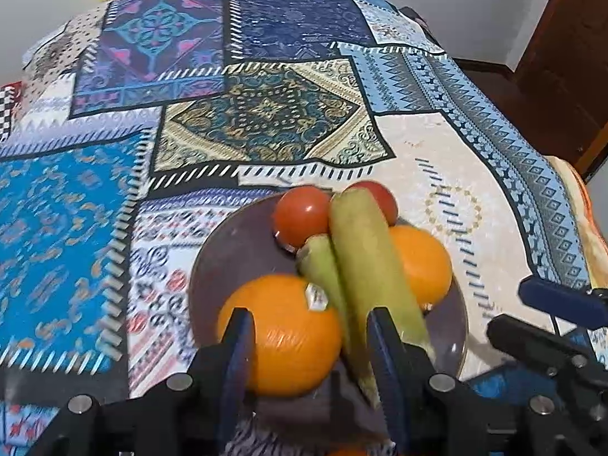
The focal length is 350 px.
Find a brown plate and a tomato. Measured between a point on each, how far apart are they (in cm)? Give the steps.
Brown plate: at (242, 251), depth ≈ 23.5 cm
Tomato: at (300, 213), depth ≈ 22.6 cm
Difference across the image ≈ 4.8 cm
Depth difference = 23.5 - 22.6 = 0.9 cm
Total distance = √(difference across the image² + depth difference²) = √(4.8² + 0.9²) = 4.9 cm
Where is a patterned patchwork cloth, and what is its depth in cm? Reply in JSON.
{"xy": [55, 220], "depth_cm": 23.7}
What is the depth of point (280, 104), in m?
0.365
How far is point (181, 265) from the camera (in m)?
0.227
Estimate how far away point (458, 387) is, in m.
0.073
